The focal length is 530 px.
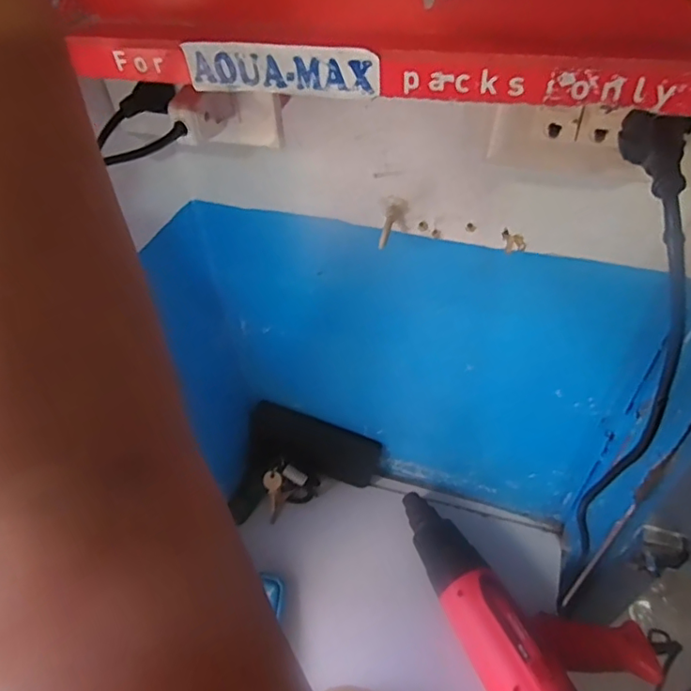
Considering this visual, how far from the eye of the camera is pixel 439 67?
0.670 feet

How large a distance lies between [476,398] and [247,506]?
31.4 cm

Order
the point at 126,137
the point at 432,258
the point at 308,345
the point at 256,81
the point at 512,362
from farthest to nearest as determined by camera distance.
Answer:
the point at 308,345, the point at 512,362, the point at 432,258, the point at 126,137, the point at 256,81

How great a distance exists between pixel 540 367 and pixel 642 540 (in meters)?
0.201

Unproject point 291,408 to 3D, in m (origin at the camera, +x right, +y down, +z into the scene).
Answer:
(-0.068, 0.080, 0.670)

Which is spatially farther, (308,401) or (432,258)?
(308,401)

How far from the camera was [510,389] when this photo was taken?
527 millimetres

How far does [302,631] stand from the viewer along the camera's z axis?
57.5 cm

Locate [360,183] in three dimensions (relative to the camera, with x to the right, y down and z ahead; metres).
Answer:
(0.011, -0.124, 0.410)

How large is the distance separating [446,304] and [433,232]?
8.2cm

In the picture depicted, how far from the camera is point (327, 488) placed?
27.54 inches

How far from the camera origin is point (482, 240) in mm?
410

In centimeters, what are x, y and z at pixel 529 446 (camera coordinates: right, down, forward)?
(19.9, 10.9, 57.9)

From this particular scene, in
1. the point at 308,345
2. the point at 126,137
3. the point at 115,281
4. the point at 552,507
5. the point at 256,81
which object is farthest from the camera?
the point at 552,507

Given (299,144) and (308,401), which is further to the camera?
(308,401)

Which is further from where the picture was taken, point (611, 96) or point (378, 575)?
point (378, 575)

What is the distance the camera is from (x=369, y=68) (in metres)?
0.212

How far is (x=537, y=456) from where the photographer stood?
0.584 metres

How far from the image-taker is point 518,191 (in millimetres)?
373

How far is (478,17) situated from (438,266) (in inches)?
9.62

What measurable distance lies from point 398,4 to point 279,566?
587 millimetres

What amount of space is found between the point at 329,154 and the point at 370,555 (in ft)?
1.531

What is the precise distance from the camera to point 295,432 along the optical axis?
68.7 cm
